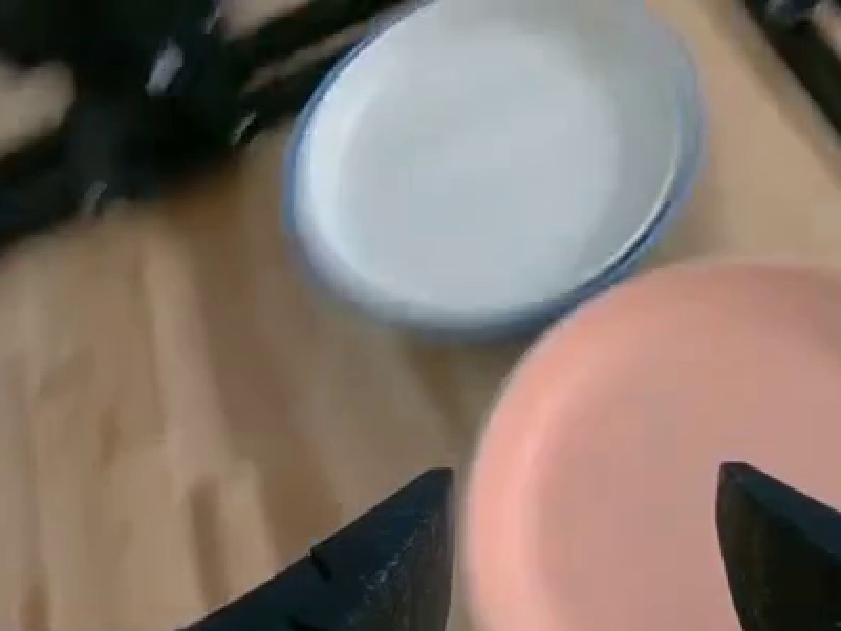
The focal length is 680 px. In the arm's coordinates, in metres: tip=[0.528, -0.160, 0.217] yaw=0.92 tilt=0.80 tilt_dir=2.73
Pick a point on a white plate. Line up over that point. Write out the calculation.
White plate: pixel (479, 160)
Spot straight below the gripper: (646, 593)
Gap right in the image ~ -0.065 m
Gap up in the image ~ 0.196 m
Image right, in the arm's axes = (cos(yaw), sin(yaw)) = (cos(0.92), sin(0.92)) = (0.606, 0.796)
Image up, in the arm's axes = (-sin(yaw), cos(yaw)) = (-0.796, 0.606)
Move = gap right * image right + gap up * image up = -0.065 * (0.606, 0.796) + 0.196 * (-0.796, 0.606) = (-0.195, 0.067) m
New position = tip + move = (0.528, -0.160) + (-0.195, 0.067) = (0.333, -0.093) m
Length of the move = sqrt((-0.195)**2 + 0.067**2) = 0.206 m
Lined up already (within 0.02 m)? 0.206 >= 0.02, so no
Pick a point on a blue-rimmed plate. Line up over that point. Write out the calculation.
Blue-rimmed plate: pixel (686, 168)
Spot straight below the gripper: (646, 593)
Gap right in the image ~ 0.029 m
Gap up in the image ~ 0.167 m
Image right, in the arm's axes = (cos(yaw), sin(yaw)) = (cos(0.92), sin(0.92)) = (0.606, 0.796)
Image up, in the arm's axes = (-sin(yaw), cos(yaw)) = (-0.796, 0.606)
Move = gap right * image right + gap up * image up = 0.029 * (0.606, 0.796) + 0.167 * (-0.796, 0.606) = (-0.115, 0.124) m
New position = tip + move = (0.528, -0.160) + (-0.115, 0.124) = (0.413, -0.036) m
Length of the move = sqrt((-0.115)**2 + 0.124**2) = 0.169 m
Lined up already (within 0.02 m)? 0.169 >= 0.02, so no
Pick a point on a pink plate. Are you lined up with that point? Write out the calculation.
Pink plate: pixel (783, 378)
Spot straight below the gripper: (646, 593)
Gap right in the image ~ 0.055 m
Gap up in the image ~ 0.073 m
Image right, in the arm's axes = (cos(yaw), sin(yaw)) = (cos(0.92), sin(0.92)) = (0.606, 0.796)
Image up, in the arm's axes = (-sin(yaw), cos(yaw)) = (-0.796, 0.606)
Move = gap right * image right + gap up * image up = 0.055 * (0.606, 0.796) + 0.073 * (-0.796, 0.606) = (-0.025, 0.088) m
New position = tip + move = (0.528, -0.160) + (-0.025, 0.088) = (0.503, -0.072) m
Length of the move = sqrt((-0.025)**2 + 0.088**2) = 0.091 m
Lined up (within 0.02 m)? 0.091 >= 0.02, so no
